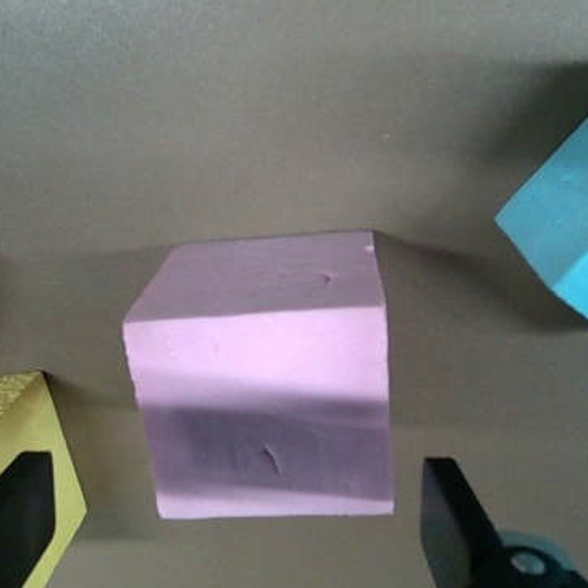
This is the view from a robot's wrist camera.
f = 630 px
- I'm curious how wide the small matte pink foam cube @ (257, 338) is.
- 6.2 centimeters
